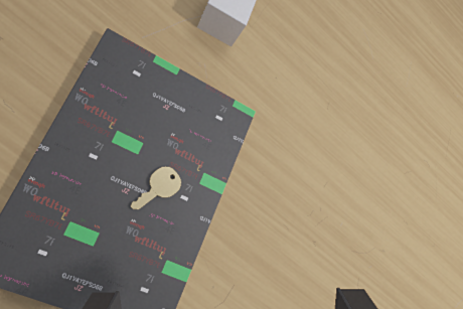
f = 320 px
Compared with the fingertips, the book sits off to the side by 9 cm to the left.
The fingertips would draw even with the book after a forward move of 10 cm.
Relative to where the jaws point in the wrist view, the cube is 15 cm up.
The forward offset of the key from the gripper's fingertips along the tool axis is 11 cm.
